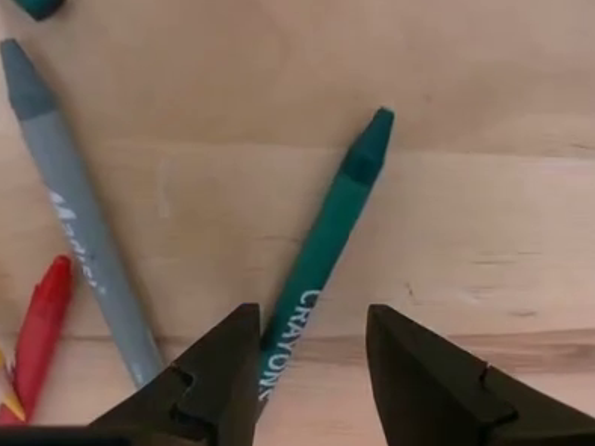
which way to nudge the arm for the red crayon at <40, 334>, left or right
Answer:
Should be left.
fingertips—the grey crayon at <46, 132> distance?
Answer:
My estimate: 68 mm.
